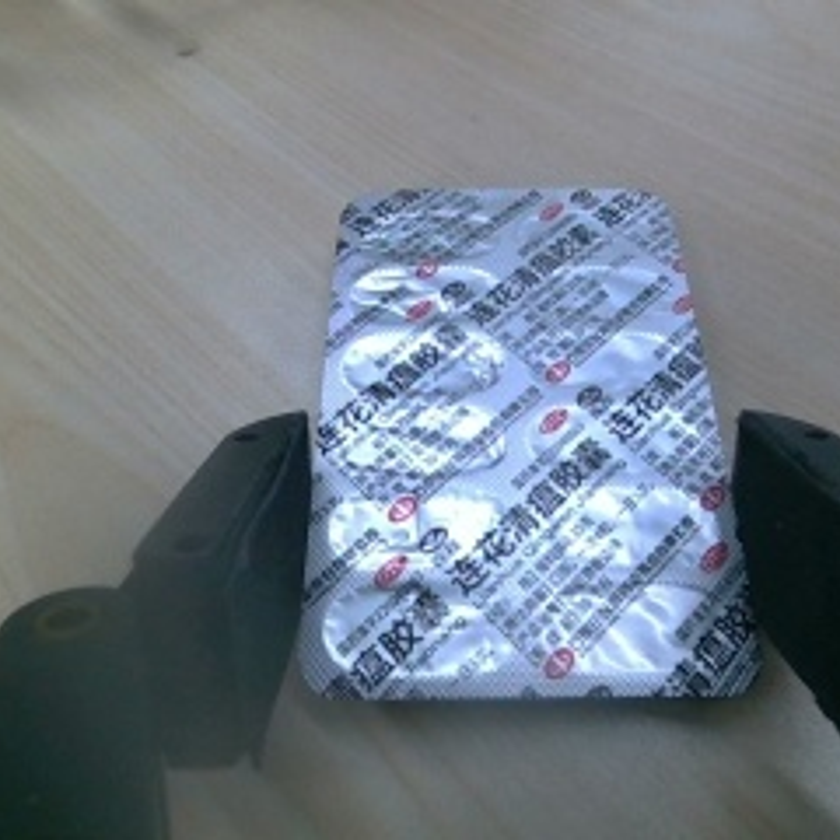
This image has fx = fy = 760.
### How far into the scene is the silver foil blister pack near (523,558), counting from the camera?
Approximately 89 mm.

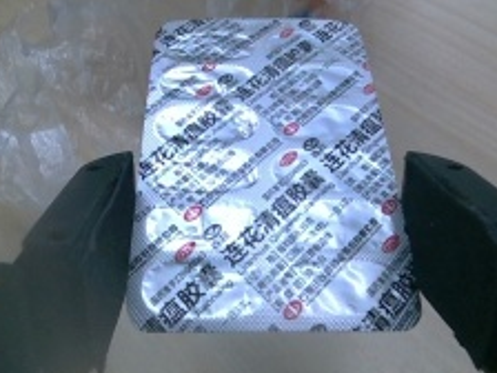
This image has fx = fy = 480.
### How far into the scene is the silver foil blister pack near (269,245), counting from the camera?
Approximately 91 mm.

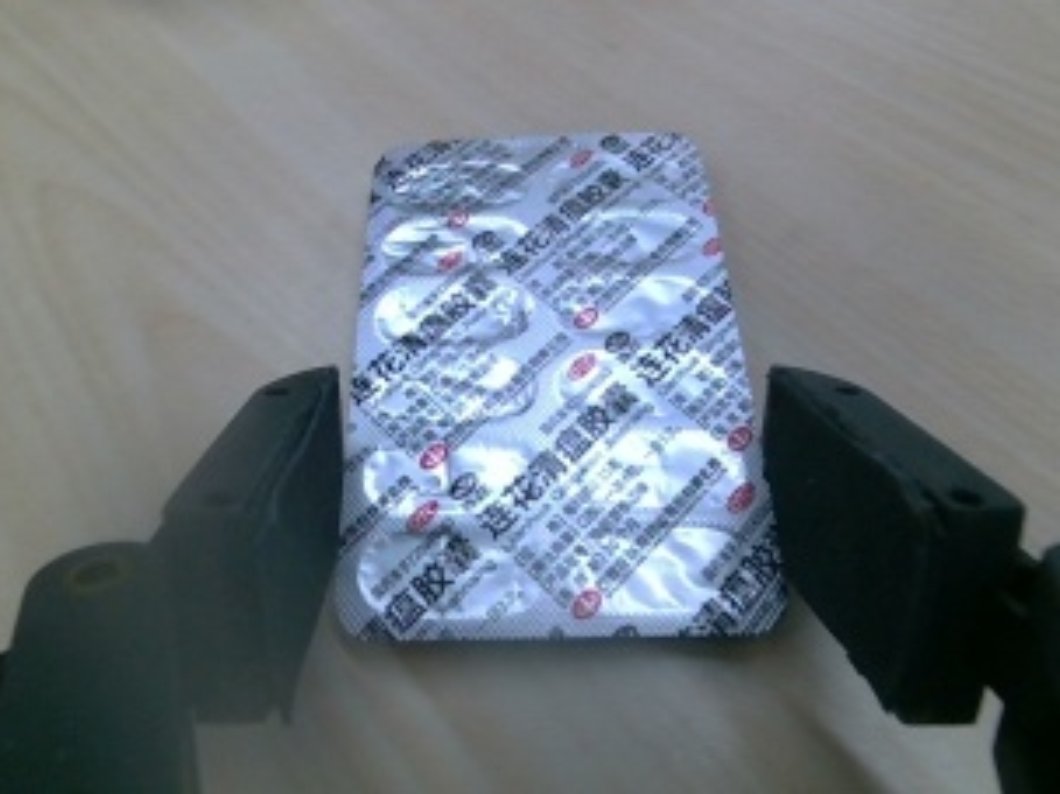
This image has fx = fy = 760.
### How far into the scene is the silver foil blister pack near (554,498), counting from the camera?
Approximately 91 mm.

